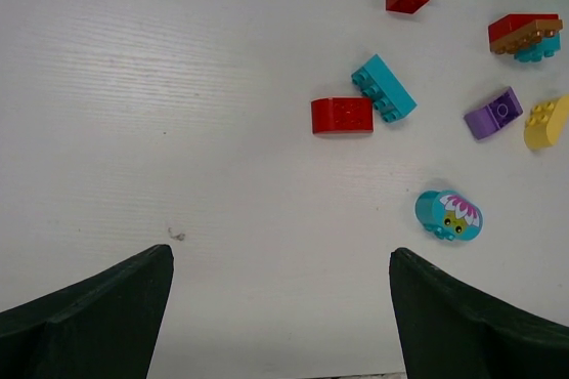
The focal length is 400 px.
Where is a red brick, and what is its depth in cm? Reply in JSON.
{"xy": [342, 116], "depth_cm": 37.8}
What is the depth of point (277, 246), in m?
0.385
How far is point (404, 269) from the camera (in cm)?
12.8
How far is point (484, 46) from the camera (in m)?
0.436
